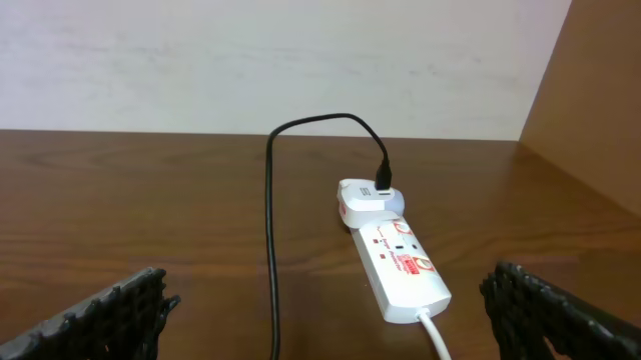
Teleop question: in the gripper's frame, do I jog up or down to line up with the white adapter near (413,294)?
down

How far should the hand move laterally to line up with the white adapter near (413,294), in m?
right: 0.082 metres

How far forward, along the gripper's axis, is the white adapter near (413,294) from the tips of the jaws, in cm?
14.2 centimetres

